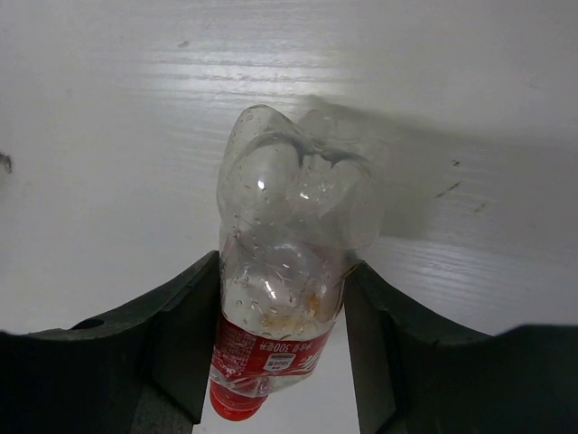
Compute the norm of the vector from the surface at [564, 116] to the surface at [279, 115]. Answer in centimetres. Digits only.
10.2
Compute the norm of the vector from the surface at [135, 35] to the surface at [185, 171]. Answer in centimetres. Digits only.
6.5
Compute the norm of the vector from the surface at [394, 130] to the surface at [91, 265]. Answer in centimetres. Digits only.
20.0
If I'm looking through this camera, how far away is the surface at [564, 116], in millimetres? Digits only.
126
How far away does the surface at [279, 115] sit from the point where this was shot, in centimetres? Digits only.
12.5
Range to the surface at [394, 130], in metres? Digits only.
0.144
